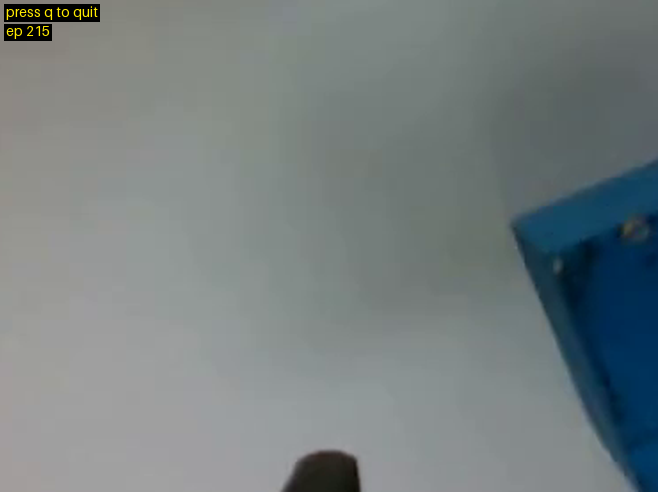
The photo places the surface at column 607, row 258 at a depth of 177 mm.
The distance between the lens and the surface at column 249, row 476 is 232 mm.
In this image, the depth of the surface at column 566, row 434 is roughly 232 mm.
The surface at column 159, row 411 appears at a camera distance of 231 mm.
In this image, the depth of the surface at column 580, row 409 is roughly 231 mm.
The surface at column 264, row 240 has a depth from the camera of 227 mm.
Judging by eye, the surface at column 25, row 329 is 230 mm from the camera.
